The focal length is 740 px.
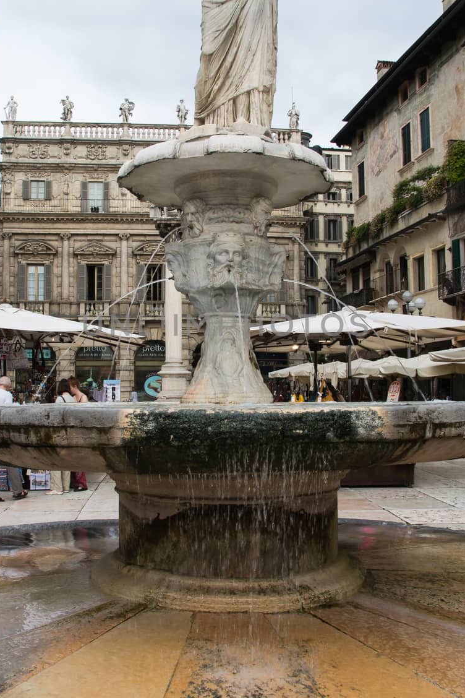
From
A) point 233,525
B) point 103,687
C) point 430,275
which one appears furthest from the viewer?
point 430,275

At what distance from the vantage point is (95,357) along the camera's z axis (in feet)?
137

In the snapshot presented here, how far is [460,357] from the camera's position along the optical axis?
14.8 metres

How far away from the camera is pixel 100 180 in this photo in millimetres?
42813

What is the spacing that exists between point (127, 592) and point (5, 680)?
103cm

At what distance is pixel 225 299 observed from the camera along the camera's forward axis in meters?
6.12

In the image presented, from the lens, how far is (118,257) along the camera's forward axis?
1717 inches

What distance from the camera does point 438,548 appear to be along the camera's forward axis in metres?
5.26

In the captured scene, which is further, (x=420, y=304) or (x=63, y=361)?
(x=63, y=361)

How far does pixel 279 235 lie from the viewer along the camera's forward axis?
4438cm

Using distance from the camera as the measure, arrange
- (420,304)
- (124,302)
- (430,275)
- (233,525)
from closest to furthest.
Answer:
(233,525) < (420,304) < (430,275) < (124,302)

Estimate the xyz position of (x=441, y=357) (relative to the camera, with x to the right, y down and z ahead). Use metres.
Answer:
(4.28, 0.17, 15.13)

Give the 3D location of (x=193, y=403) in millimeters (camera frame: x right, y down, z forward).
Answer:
(-298, 420, 5684)

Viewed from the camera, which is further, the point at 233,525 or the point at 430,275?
the point at 430,275

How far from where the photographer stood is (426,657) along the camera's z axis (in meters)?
3.07

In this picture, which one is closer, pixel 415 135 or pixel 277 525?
pixel 277 525

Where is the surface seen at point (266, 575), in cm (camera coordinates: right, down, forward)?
(17, 114, 376)

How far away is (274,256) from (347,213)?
47601 millimetres

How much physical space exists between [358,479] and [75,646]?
28.5 feet

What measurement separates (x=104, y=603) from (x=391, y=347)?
13.1 metres

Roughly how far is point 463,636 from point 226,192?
3807mm

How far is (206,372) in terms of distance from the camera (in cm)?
610

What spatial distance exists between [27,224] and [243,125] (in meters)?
39.2
